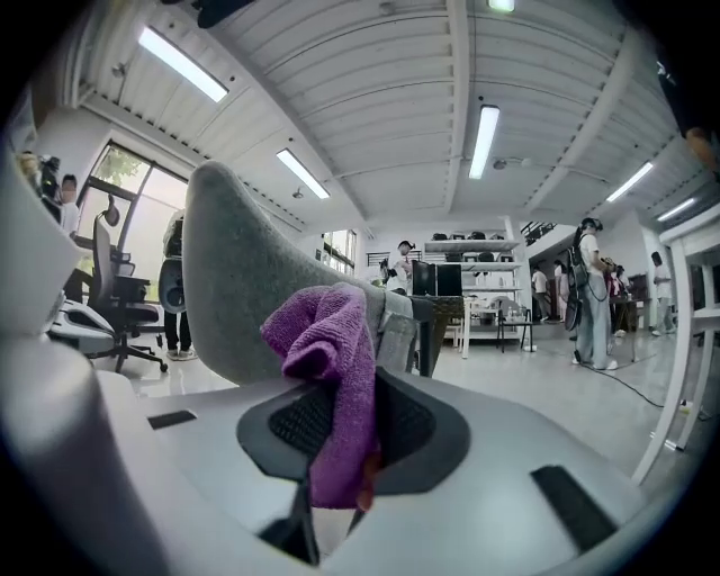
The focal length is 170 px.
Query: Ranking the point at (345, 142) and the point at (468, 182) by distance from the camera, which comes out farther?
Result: The point at (468, 182), I'd say.
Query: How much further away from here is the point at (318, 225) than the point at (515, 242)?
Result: by 2.14 m
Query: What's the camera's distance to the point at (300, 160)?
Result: Depth: 2.41 m.
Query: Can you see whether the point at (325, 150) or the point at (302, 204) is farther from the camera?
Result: Looks like the point at (302, 204).
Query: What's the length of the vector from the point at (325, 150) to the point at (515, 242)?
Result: The distance is about 3.71 m.
